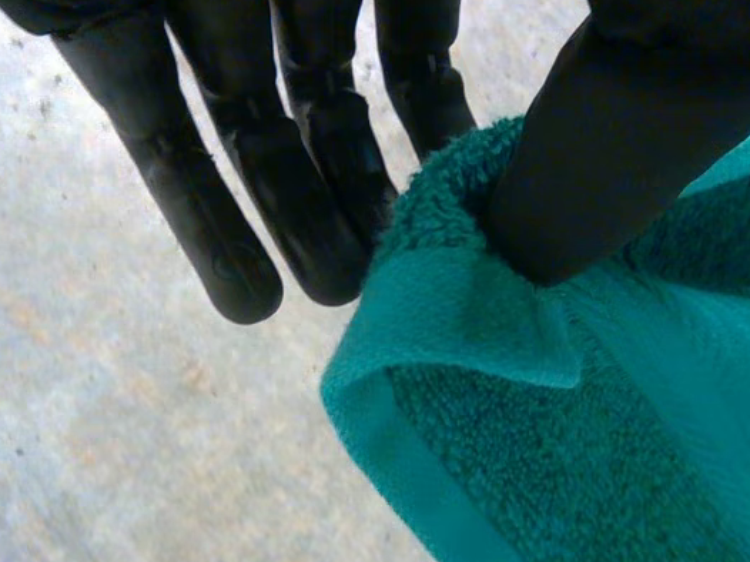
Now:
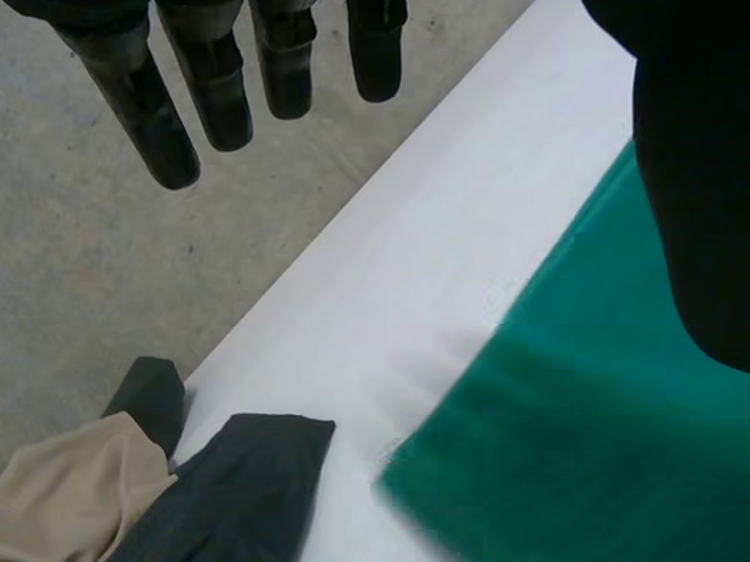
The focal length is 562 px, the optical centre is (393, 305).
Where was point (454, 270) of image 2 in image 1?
out of view
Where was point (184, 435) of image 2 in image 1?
out of view
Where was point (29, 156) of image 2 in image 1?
[268, 451]
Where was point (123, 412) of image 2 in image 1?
out of view
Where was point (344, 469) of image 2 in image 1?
out of view
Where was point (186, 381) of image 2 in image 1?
out of view
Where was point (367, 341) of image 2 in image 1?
out of view
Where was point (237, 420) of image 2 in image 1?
out of view
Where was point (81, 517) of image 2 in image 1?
out of view
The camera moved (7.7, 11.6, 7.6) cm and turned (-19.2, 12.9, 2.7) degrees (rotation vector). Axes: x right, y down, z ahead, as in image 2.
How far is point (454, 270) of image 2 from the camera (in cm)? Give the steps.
In image 1: out of view, so can't triangulate
Estimated depth: about 38.0 cm
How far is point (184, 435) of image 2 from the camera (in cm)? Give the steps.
In image 1: out of view, so can't triangulate
Estimated depth: about 53.9 cm
